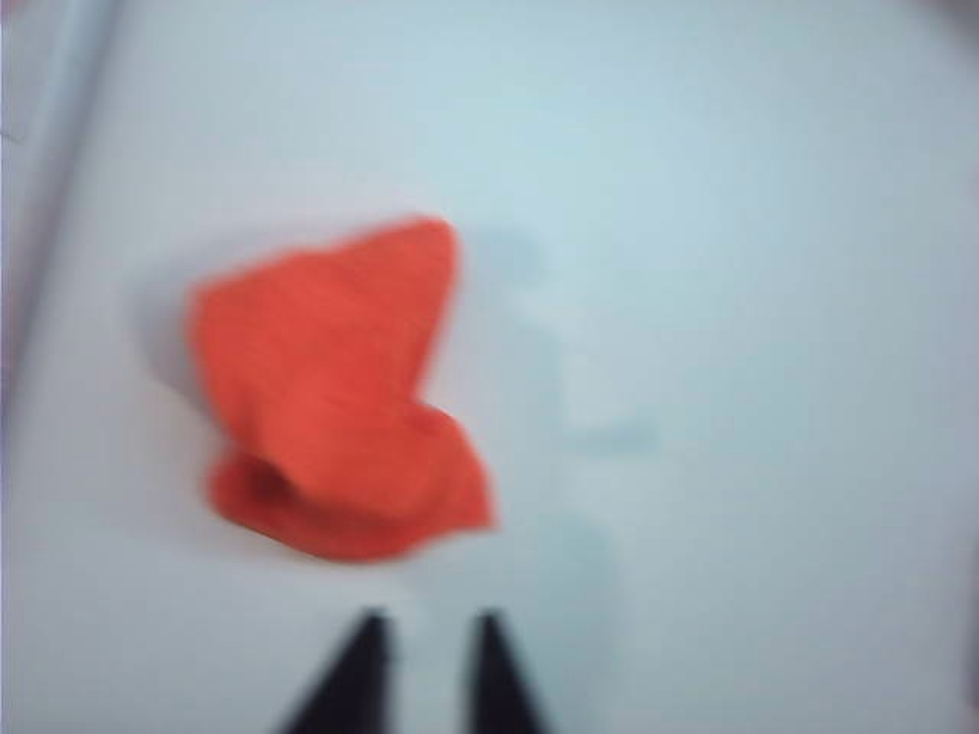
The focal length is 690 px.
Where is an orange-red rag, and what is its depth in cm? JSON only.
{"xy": [311, 343], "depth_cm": 27.0}
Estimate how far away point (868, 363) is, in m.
0.488
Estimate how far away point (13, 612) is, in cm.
26.5
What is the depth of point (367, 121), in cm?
30.6
